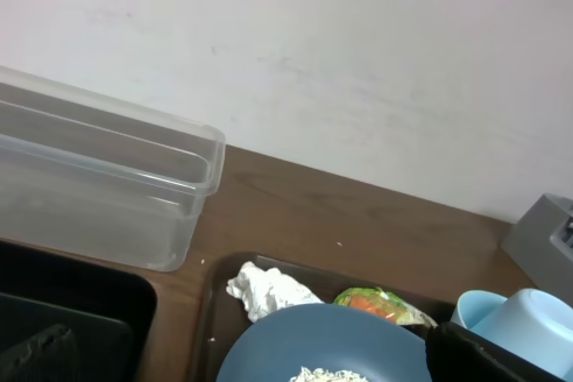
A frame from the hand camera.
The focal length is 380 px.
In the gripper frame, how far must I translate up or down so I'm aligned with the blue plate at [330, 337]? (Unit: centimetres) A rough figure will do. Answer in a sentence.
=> You'd move 13 cm down.
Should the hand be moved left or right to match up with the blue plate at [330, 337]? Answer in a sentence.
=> It's right for the blue plate at [330, 337].
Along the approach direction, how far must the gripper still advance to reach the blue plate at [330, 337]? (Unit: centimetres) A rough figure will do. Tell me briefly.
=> 14 cm in the pointing direction.
